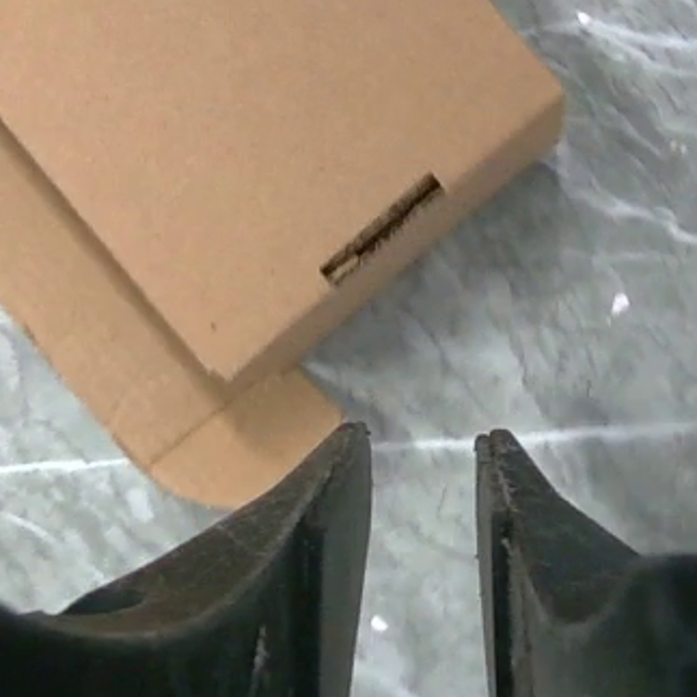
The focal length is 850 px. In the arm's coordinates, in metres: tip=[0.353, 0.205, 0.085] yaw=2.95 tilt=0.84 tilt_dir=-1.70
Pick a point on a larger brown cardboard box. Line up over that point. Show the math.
Larger brown cardboard box: at (178, 74)
Spot straight below the gripper: (464, 390)
Gap right in the picture ≈ -0.056 m
Gap up in the picture ≈ 0.069 m
Picture right, in the arm's axes = (cos(yaw), sin(yaw)) = (cos(2.95), sin(2.95)) = (-0.982, 0.190)
Picture up, in the arm's axes = (-sin(yaw), cos(yaw)) = (-0.190, -0.982)
Move = gap right × picture right + gap up × picture up = -0.056 × (-0.982, 0.190) + 0.069 × (-0.190, -0.982) = (0.042, -0.078) m
New position = tip + move = (0.353, 0.205) + (0.042, -0.078) = (0.395, 0.127) m
Distance to move = √(0.042² + (-0.078)²) = 0.089 m
Already lined up (within 0.02 m)? 0.089 ≥ 0.02, so no
